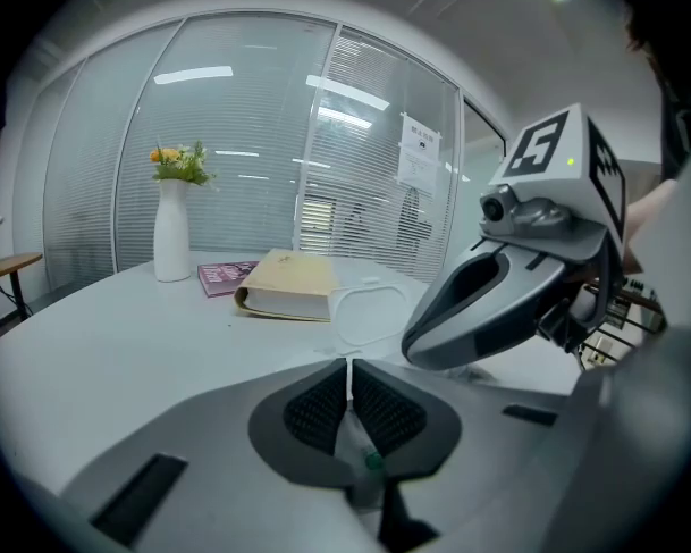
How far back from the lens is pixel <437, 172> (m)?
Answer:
1.036 m.
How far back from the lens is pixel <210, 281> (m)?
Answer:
0.285 m.
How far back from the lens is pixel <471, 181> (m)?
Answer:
1.461 m.
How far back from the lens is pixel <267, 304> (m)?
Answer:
0.243 m.
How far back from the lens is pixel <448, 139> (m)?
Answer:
0.996 m.
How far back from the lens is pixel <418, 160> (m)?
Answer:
0.948 m.
